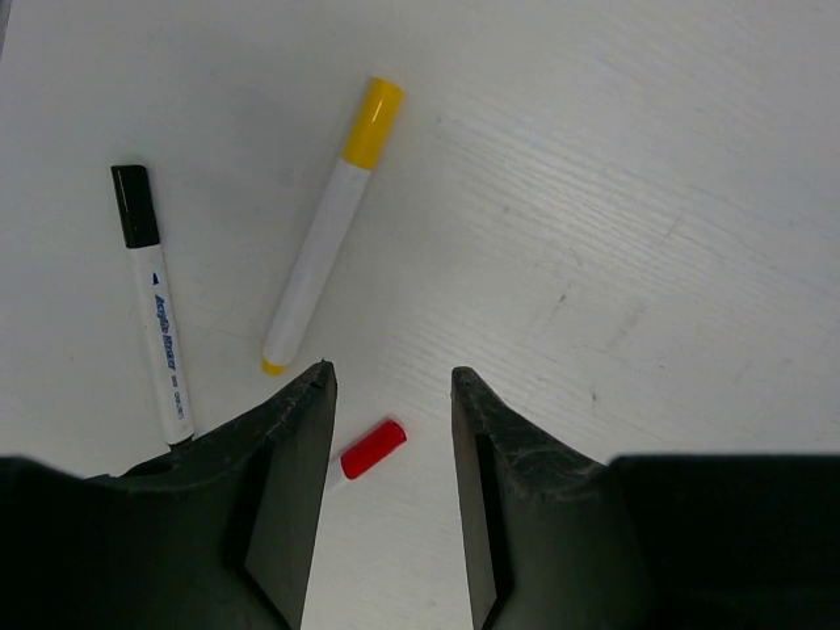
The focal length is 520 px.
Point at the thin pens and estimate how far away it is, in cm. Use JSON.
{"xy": [309, 263], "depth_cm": 20.6}
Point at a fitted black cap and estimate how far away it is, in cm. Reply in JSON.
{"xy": [131, 206], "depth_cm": 19.3}
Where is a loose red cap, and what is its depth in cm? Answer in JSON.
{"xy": [372, 448], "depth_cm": 22.9}
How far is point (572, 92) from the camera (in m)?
0.186
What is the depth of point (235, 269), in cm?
20.9
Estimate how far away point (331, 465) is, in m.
0.237
